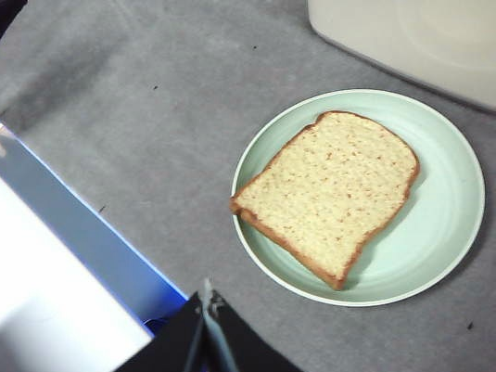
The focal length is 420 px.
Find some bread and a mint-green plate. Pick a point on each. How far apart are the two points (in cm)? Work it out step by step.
Bread: pixel (338, 181), depth ≈ 35.4 cm
Mint-green plate: pixel (431, 234), depth ≈ 33.9 cm
Gap across the image ≈ 8.3 cm
Depth gap = 35.4 − 33.9 = 1.5 cm
Straight-line distance = √(gap across the image² + depth gap²) = √(8.3² + 1.5²) = 8.4 cm
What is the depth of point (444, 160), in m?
0.353
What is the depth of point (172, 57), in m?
0.495
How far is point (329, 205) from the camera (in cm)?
34.7
